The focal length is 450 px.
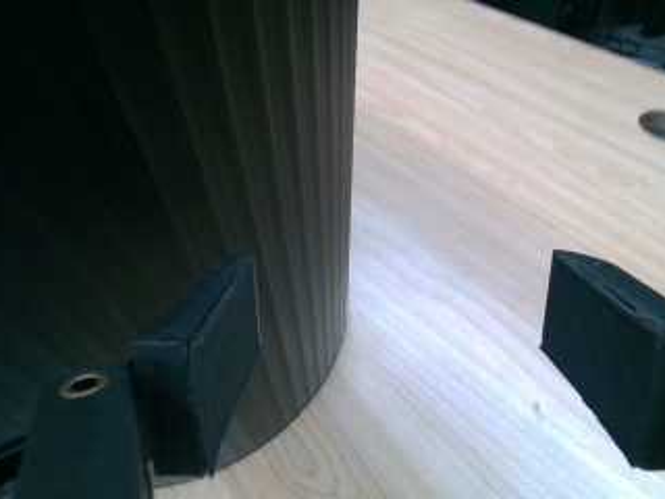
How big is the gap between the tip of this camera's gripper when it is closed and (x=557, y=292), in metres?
0.037

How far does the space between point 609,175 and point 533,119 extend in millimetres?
86

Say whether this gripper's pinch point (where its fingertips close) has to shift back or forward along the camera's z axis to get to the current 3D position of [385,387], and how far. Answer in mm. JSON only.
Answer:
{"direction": "forward", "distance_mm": 124}

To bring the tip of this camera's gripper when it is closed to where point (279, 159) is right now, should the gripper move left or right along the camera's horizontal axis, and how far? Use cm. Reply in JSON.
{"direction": "left", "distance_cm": 3.0}

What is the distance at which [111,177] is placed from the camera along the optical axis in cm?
9.6

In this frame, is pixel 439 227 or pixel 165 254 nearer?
pixel 165 254

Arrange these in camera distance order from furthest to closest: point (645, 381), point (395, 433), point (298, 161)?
point (395, 433)
point (298, 161)
point (645, 381)

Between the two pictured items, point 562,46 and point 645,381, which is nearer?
point 645,381

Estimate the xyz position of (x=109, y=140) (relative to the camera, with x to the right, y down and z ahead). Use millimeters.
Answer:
(-44, -21, 91)

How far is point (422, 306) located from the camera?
268 mm

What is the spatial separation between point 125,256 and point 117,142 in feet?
0.101

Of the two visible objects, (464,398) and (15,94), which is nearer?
(15,94)

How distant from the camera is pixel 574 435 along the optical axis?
213 mm

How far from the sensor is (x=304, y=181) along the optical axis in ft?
0.437

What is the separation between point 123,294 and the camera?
0.391ft

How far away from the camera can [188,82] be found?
0.091 m

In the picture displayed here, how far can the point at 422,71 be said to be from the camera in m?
0.448

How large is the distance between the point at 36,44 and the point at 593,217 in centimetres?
32.6

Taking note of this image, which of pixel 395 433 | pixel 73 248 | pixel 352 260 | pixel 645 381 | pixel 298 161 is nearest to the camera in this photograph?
pixel 645 381

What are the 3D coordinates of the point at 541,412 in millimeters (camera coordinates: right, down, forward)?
(106, 82, 221)

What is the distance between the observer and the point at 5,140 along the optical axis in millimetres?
83

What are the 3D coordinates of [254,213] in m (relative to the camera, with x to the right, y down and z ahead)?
(-0.021, -0.010, 0.123)

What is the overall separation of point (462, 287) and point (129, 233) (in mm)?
211

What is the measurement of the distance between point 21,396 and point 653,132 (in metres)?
0.449

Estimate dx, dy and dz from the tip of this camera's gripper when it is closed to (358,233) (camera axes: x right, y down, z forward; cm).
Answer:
(0.2, -1.7, 19.7)

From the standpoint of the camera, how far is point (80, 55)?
0.260 ft

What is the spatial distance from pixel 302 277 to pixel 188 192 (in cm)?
6.2
